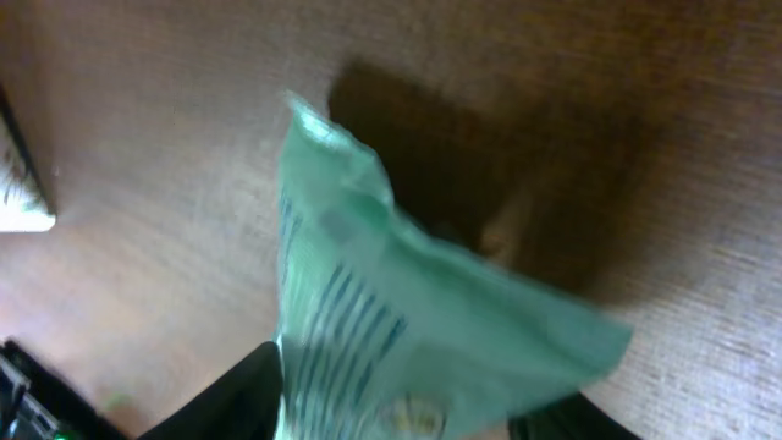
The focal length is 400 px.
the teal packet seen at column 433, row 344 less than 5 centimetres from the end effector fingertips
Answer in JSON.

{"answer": true}

